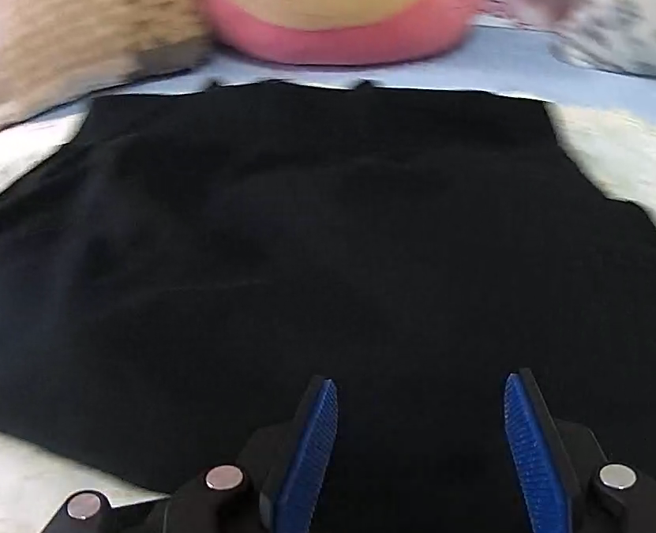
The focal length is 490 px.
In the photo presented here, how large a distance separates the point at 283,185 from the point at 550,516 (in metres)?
0.267

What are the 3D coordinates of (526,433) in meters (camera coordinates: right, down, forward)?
(0.039, 0.035, 0.089)

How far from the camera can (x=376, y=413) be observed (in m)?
0.180

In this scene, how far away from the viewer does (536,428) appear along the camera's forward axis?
85 mm

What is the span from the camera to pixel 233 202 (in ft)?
0.955

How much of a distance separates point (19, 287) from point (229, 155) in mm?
183

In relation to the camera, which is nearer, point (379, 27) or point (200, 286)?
point (200, 286)

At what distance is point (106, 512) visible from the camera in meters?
0.069

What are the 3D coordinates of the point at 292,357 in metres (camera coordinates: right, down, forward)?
(-0.015, 0.037, 0.200)

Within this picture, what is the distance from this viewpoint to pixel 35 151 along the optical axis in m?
0.452

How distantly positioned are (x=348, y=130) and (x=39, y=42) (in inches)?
17.12

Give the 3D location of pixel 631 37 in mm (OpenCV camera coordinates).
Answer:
(318, -253, 407)

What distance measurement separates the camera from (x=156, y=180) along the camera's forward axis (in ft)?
1.115

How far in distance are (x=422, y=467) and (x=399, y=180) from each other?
7.22 inches

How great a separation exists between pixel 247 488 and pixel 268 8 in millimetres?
486

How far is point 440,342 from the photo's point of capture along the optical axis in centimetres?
19.4

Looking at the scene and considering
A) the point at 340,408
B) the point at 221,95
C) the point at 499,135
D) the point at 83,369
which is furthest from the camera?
the point at 221,95

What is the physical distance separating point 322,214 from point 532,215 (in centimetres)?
11.6

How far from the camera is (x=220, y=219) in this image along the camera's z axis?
277 mm

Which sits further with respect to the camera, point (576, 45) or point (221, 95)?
point (576, 45)

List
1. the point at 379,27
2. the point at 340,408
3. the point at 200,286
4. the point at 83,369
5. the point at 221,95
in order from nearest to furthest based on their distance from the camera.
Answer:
the point at 340,408 < the point at 83,369 < the point at 200,286 < the point at 221,95 < the point at 379,27

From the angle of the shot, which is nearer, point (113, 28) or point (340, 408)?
point (340, 408)

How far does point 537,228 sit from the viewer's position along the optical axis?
0.230 m
